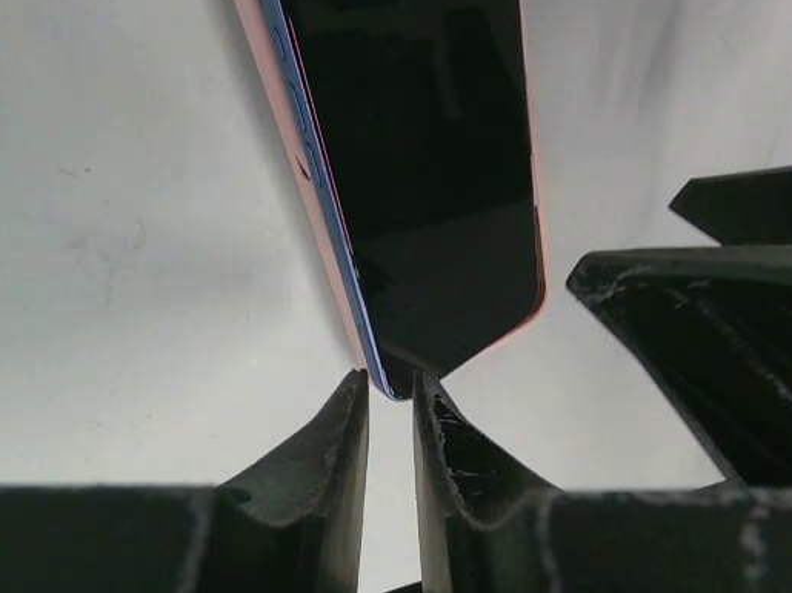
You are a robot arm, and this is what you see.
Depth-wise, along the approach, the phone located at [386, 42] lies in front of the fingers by 6.2 centimetres.
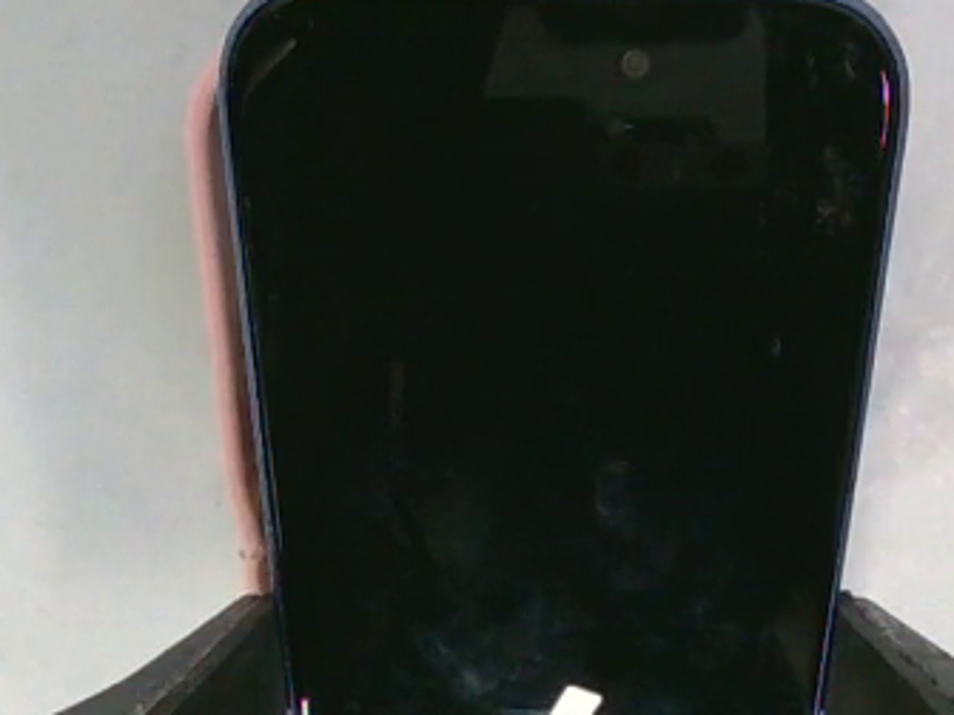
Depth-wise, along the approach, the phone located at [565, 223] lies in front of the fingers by 2.2 centimetres.
